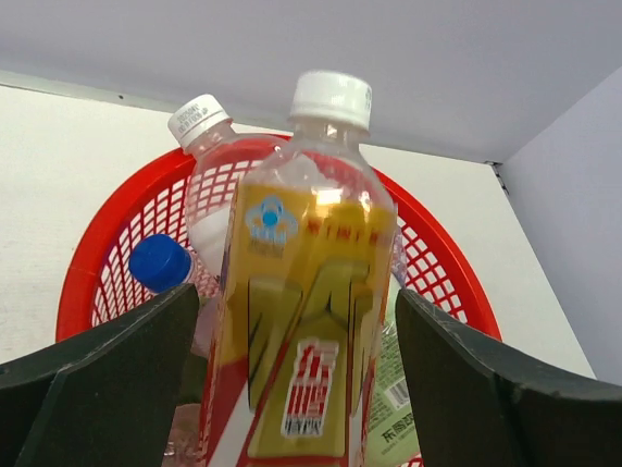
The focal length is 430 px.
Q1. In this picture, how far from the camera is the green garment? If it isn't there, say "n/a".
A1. n/a

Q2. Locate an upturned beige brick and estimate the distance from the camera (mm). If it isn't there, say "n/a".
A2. n/a

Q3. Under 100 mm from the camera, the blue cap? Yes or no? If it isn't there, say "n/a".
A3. no

